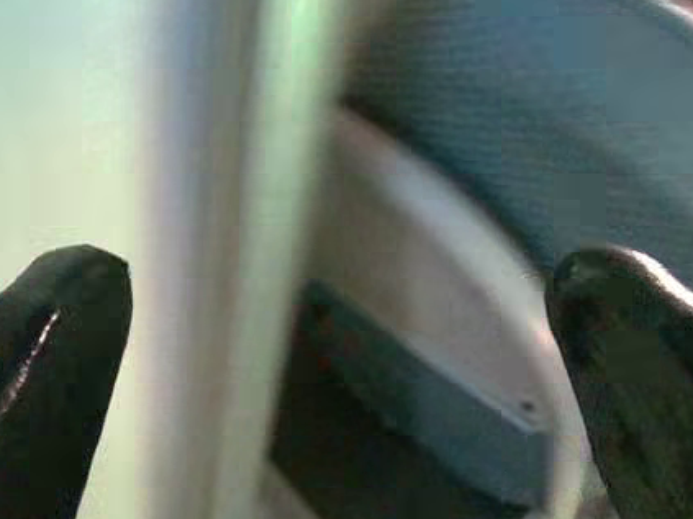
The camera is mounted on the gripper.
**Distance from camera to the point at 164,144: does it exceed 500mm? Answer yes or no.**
no

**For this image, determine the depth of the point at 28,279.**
79mm

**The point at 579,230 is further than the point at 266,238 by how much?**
58mm

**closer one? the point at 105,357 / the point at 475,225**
the point at 105,357

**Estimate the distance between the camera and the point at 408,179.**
343mm

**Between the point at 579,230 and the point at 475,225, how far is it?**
47mm

